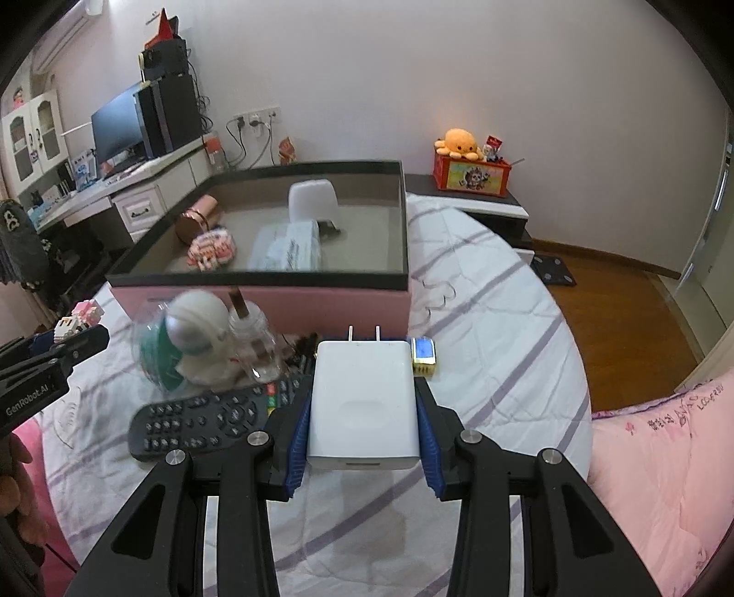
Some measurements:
the spot at (505, 137) depth value	107 centimeters.
the spot at (429, 402) depth value	10 centimeters.
the spot at (366, 519) depth value	12 centimeters.
the spot at (399, 537) depth value	11 centimeters.
the spot at (165, 130) depth value	80 centimeters.
the spot at (330, 180) depth value	34 centimeters.
